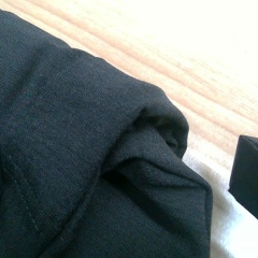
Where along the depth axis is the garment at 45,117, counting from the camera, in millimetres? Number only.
94
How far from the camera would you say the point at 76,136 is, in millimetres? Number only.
91
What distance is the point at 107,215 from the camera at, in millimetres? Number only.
86
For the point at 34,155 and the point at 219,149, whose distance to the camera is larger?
point at 219,149
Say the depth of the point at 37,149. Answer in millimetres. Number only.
88
